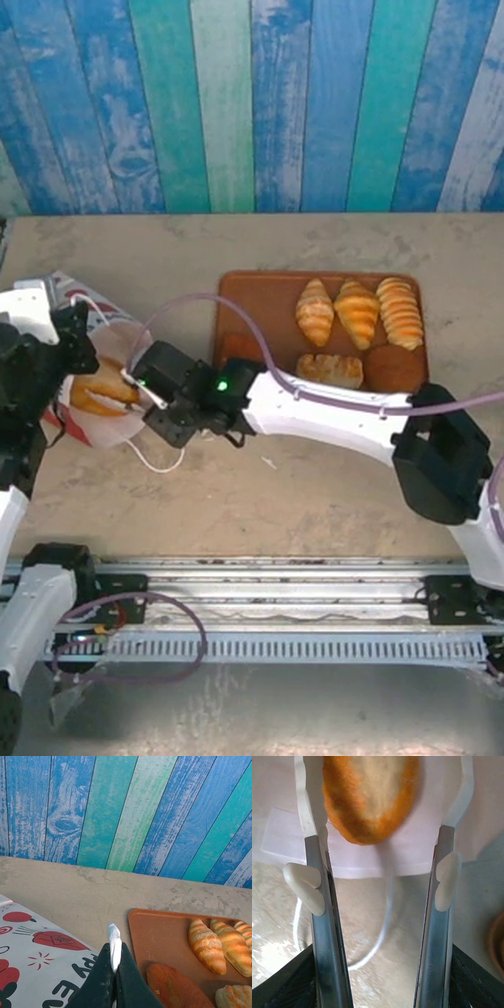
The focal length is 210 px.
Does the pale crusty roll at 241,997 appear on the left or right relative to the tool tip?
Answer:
Right.
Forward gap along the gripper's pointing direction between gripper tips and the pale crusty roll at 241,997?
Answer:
6.6in.
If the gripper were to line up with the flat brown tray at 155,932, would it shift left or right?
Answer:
Right.
